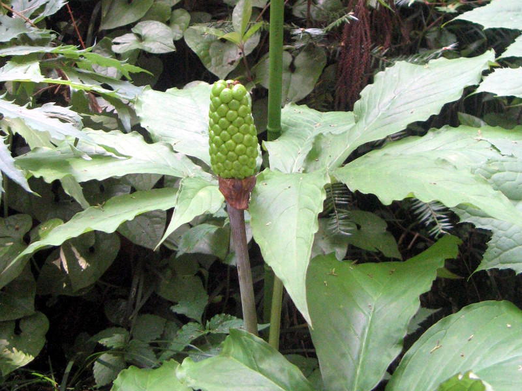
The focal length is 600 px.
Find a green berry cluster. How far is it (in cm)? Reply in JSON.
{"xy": [231, 131], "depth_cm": 39.5}
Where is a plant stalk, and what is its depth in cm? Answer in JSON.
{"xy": [243, 268], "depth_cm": 44.5}
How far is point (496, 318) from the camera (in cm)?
41.7
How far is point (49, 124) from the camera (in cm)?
45.0
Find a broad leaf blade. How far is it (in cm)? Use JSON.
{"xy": [107, 160], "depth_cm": 45.6}
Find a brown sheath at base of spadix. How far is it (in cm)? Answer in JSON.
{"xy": [237, 191], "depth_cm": 40.8}
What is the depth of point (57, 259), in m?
0.619
